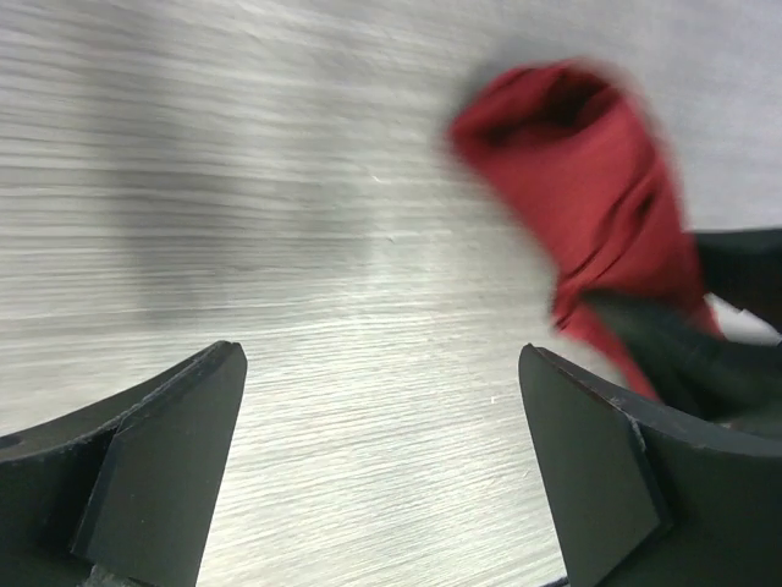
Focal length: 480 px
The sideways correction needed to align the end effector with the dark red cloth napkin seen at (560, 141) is 6.5 cm right.
